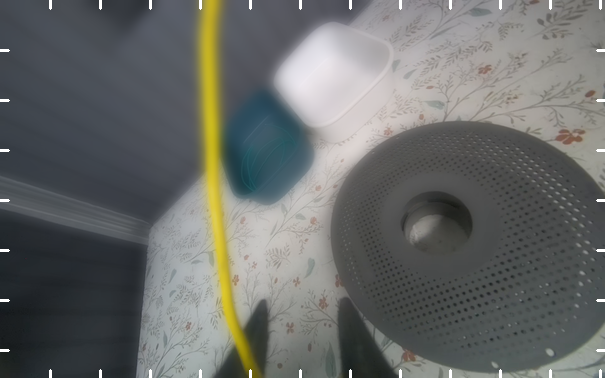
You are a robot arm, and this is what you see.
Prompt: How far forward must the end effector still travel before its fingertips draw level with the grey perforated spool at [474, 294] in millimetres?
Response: 43 millimeters

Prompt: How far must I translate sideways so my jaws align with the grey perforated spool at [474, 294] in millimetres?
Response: 126 millimeters right

